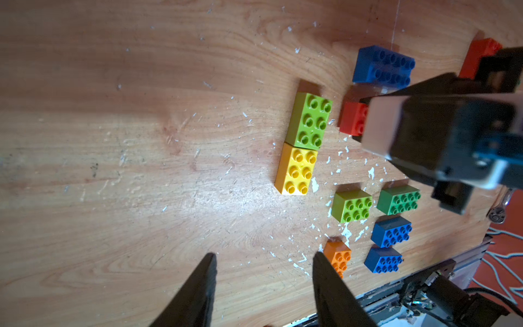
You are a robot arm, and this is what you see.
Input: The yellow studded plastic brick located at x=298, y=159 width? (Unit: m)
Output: About 0.036 metres.
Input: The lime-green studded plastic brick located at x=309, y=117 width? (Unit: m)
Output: About 0.036 metres.
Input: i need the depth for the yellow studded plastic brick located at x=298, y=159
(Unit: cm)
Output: I'd estimate 18.5 centimetres.
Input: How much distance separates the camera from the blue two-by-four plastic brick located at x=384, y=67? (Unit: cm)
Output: The depth is 19.1 centimetres.
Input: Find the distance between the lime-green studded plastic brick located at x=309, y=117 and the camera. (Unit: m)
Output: It's roughly 0.173 metres from the lens.
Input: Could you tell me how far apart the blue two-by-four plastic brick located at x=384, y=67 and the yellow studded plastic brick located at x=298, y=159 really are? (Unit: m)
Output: approx 0.128 metres
